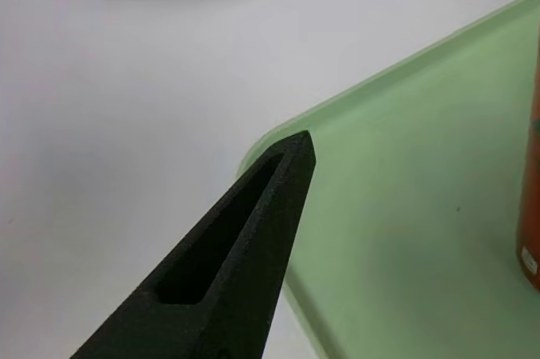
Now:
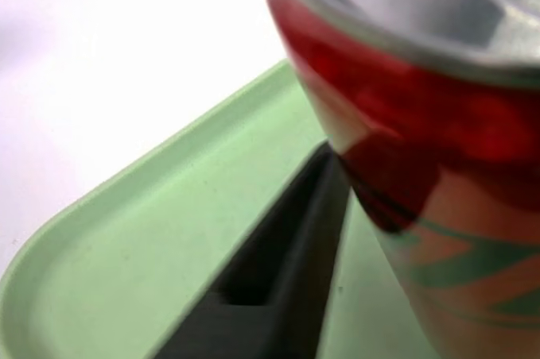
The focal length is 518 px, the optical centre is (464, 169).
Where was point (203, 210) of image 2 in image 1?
[365, 140]
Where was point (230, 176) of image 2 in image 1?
[385, 119]
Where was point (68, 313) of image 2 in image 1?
hidden
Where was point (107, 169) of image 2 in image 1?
[298, 99]
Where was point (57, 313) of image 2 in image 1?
hidden
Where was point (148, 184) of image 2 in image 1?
[329, 115]
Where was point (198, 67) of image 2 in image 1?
[364, 34]
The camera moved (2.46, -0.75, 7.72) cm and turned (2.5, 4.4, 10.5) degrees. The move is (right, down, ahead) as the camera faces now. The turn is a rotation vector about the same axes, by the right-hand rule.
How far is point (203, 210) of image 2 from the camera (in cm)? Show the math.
In image 1: (365, 140)
Lens distortion: small
Without the rotation = (365, 140) rotated by (-2.5, -4.4, -10.5) degrees = (322, 185)
Parallax in x = 322 - 203 = 119 px
Pixels from centre = 322 - 464 = -142 px
Depth = (focal length × move right - pixels from centre × move ahead) / parallax = (518 × 2.46 - (-142) × 7.72) / 119 = (1274.28 - (-1096.24)) / 119 = 2370.52 / 119 = 19.9 cm
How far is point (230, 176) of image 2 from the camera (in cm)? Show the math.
In image 1: (385, 119)
Lens distortion: small
Without the rotation = (385, 119) rotated by (-2.5, -4.4, -10.5) degrees = (338, 160)
Parallax in x = 338 - 230 = 108 px
Pixels from centre = 338 - 464 = -126 px
Depth = (focal length × move right - pixels from centre × move ahead) / parallax = (518 × 2.46 - (-126) × 7.72) / 108 = (1274.28 - (-972.72)) / 108 = 2247 / 108 = 20.8 cm
